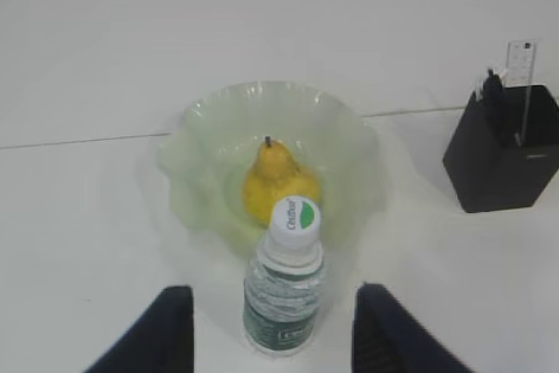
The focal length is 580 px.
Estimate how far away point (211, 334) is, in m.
0.499
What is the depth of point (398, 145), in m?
0.644
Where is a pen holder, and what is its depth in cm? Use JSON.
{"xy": [496, 174], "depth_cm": 54.1}
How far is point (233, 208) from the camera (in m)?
0.579
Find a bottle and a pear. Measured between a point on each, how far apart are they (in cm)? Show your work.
Bottle: at (283, 281), depth: about 39.6 cm
Pear: at (276, 175), depth: about 52.0 cm
Offset across the image: about 7.1 cm
Depth offset = 52.0 - 39.6 = 12.4 cm
Straight-line distance = sqrt(offset across the image^2 + depth offset^2) = sqrt(7.1^2 + 12.4^2) = 14.3 cm
